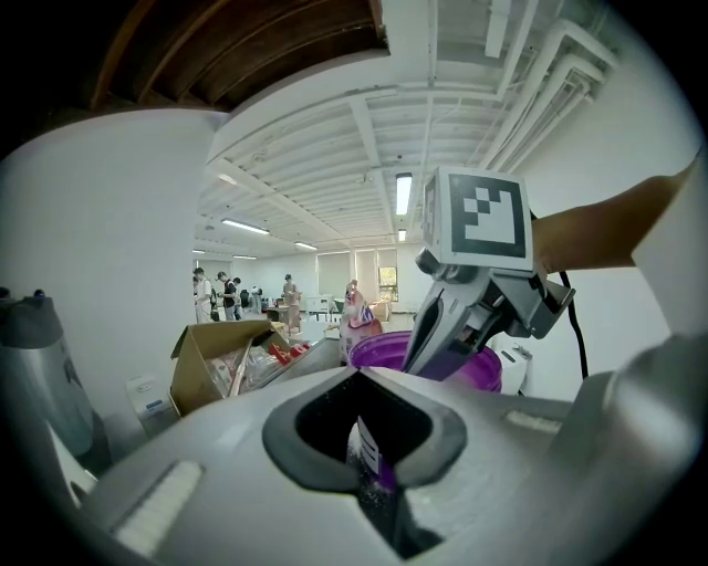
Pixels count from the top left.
Between the spot at (290, 377) and the spot at (476, 290), the object deeper in the scene is the spot at (290, 377).
In camera coordinates, the spot at (332, 135) has a depth of 137 centimetres.
Relative to the camera, the spot at (465, 272) sits at a depth of 11 centimetres.
The spot at (233, 211) appears at a camera distance of 274 centimetres.
The range from the camera to the spot at (261, 165) is 168 centimetres.
The real-world distance between the spot at (273, 221) and the spot at (290, 377) is approximately 395 centimetres.
